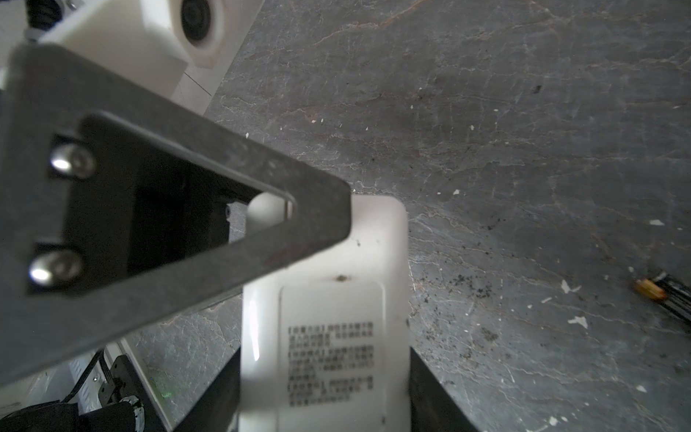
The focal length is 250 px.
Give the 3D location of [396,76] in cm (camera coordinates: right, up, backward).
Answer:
(6.4, 17.0, -32.5)

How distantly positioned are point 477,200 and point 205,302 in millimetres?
255

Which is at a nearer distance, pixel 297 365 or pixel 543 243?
pixel 297 365

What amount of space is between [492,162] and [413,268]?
128 mm

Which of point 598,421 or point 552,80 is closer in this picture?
point 598,421

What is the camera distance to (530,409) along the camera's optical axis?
0.201 metres

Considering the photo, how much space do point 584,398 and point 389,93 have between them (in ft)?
1.069

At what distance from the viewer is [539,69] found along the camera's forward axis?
0.865ft

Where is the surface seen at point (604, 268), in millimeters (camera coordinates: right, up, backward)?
(202, -38, -208)

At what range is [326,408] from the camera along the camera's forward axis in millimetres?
70

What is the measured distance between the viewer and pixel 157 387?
0.341 metres

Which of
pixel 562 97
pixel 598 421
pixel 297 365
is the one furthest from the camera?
pixel 562 97

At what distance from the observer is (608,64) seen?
0.798 ft

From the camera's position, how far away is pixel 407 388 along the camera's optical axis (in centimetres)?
7.6

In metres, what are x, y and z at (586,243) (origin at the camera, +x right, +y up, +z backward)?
(0.196, -0.021, -0.215)

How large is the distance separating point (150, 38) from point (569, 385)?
323mm

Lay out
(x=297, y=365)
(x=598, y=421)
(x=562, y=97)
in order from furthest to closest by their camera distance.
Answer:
1. (x=562, y=97)
2. (x=598, y=421)
3. (x=297, y=365)

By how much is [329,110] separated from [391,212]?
0.308m

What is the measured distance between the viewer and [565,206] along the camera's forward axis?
22.7 cm

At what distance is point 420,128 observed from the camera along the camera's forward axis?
29.4 cm

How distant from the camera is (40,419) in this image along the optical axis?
258 millimetres

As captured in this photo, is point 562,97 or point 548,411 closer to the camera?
point 548,411

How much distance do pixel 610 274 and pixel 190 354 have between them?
0.466 metres
